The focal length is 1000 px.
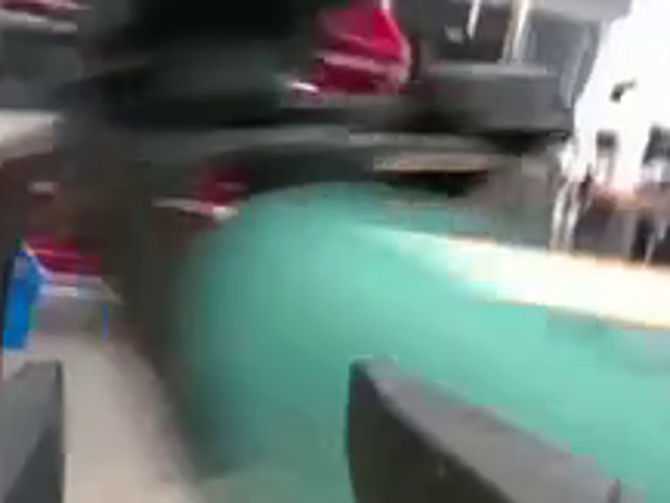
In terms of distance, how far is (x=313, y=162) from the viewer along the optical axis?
0.778 feet

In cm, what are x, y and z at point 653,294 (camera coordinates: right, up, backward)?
(80.9, -11.0, -288.3)

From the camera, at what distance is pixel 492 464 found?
84 mm

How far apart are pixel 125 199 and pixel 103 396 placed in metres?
3.074

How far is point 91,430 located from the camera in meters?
2.892

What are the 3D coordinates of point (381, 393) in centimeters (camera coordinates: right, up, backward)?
(0.4, -1.4, -10.0)

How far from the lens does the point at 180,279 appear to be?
22.1 centimetres

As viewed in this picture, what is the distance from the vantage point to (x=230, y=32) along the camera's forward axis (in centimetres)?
23.6

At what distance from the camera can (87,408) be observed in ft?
9.946

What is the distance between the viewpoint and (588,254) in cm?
348.9

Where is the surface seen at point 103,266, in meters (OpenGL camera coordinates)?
(-0.055, -0.004, -0.231)

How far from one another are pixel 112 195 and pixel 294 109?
0.052 m

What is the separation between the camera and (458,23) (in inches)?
195.05

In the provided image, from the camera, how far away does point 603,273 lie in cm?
312.3
